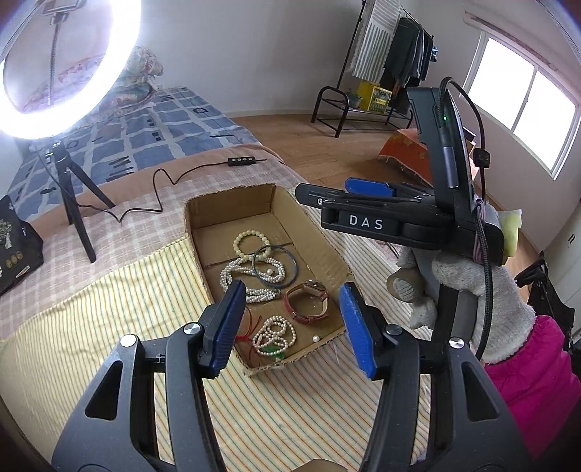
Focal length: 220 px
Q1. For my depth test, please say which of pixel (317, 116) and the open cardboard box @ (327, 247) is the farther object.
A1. pixel (317, 116)

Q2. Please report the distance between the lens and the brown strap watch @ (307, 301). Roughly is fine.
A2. about 303mm

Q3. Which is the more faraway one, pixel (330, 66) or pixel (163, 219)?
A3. pixel (330, 66)

